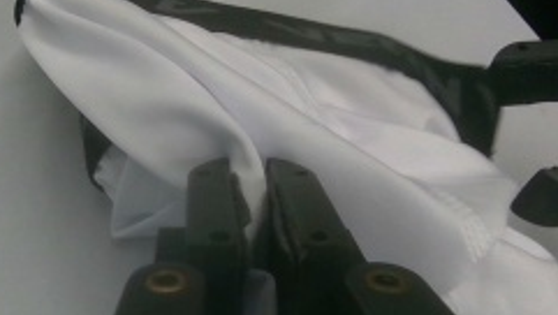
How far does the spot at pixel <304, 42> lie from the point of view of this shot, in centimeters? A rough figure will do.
15 centimeters.

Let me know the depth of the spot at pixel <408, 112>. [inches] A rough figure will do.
6 inches.

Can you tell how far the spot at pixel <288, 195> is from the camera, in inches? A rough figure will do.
4 inches.

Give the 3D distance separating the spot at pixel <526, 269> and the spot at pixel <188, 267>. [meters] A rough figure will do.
0.14 meters.

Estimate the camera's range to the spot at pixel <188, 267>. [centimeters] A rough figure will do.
7 centimeters.

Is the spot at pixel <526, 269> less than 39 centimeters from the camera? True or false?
True.

